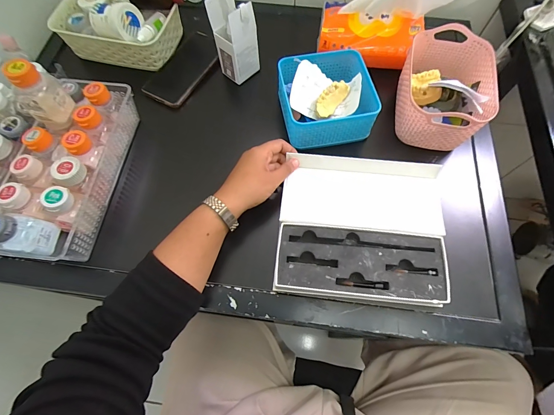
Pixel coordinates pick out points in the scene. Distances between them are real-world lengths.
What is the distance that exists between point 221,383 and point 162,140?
1.327ft

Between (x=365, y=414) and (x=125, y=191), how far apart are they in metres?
0.514

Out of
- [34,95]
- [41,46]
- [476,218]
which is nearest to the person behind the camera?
[34,95]

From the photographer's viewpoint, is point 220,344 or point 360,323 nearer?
point 360,323

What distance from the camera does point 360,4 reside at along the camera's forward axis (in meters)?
0.453

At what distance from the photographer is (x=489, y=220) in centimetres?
40.3

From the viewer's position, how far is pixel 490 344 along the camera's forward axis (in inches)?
13.25

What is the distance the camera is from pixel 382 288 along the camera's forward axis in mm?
352

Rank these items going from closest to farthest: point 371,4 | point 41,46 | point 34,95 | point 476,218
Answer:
point 34,95 → point 476,218 → point 371,4 → point 41,46

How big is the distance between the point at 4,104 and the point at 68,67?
0.188 m

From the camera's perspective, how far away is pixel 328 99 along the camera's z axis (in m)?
0.436

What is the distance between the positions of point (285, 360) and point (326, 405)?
11.3 centimetres

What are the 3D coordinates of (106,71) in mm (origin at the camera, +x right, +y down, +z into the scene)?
(-318, -254, 552)

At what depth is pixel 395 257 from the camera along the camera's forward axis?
14.36 inches

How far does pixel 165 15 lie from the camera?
0.485 meters

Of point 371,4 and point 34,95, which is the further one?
point 371,4

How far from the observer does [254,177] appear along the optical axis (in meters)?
0.369

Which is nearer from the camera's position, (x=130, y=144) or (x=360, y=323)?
(x=360, y=323)

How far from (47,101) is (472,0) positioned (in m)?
0.741

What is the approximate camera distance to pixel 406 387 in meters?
0.475

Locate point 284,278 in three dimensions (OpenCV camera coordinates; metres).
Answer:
(0.010, 0.088, 0.356)

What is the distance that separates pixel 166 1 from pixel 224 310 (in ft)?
1.686

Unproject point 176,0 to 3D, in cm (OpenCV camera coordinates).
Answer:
(-16.9, -35.0, 50.0)
